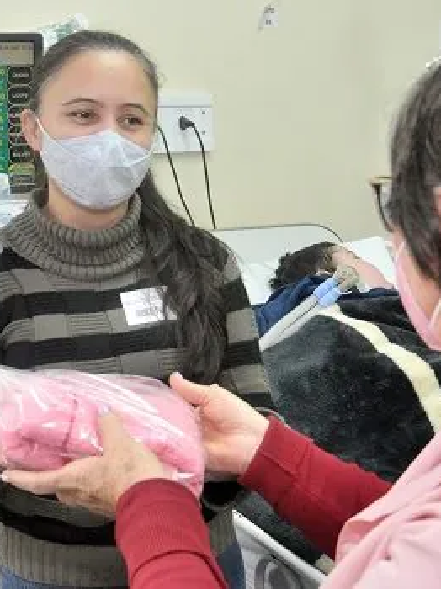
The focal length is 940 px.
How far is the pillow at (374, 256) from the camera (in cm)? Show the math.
Opposite edges: (344, 242), (394, 283)
Real span ≈ 20.3 cm
Apparent span = √((394 - 344)² + (283 - 242)²) = 65 px
Distance = focal length × real span / apparent span = 940 × 20.3 / 65 = 293.6 cm
